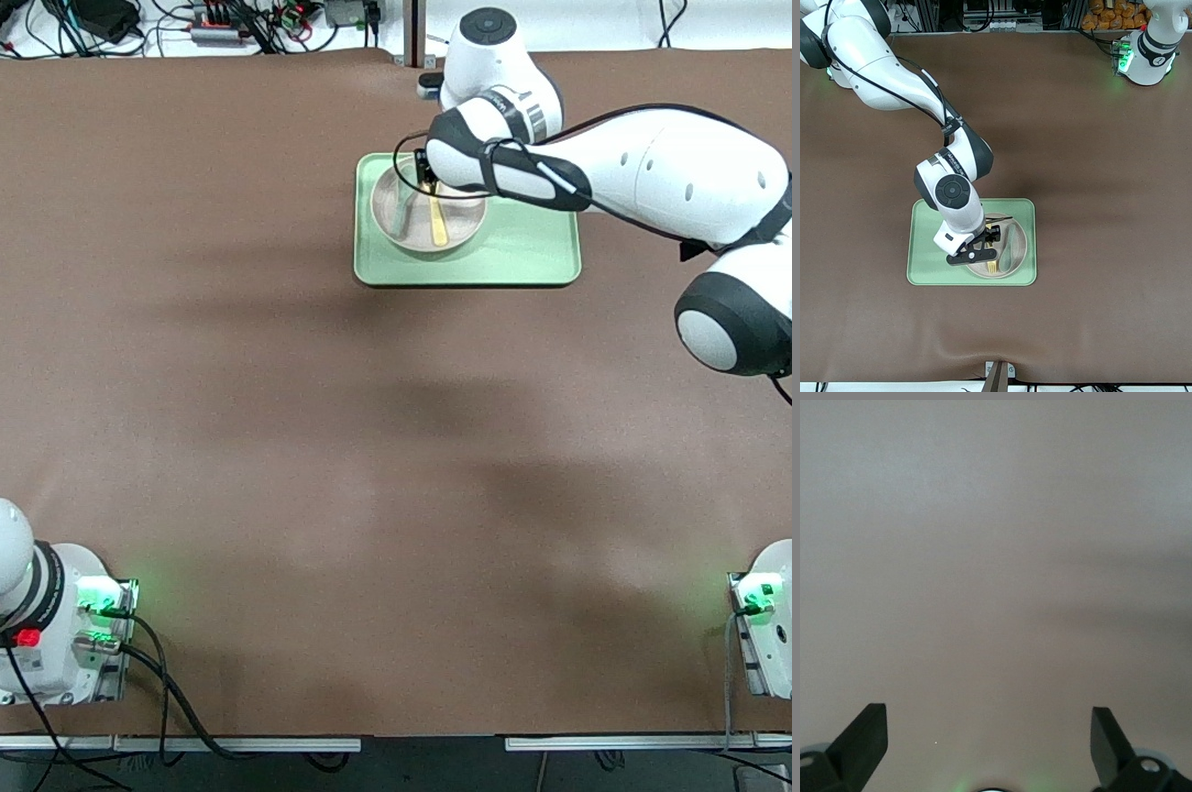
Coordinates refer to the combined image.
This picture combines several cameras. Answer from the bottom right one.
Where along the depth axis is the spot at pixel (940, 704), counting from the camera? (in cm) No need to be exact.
about 67 centimetres

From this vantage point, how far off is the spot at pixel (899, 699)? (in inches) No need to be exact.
about 27 inches

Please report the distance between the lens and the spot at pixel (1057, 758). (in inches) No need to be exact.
about 27 inches

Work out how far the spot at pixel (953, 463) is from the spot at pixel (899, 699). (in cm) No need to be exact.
about 45 centimetres

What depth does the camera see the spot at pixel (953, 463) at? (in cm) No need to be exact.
about 57 centimetres

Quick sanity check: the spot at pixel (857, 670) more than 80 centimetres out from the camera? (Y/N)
N

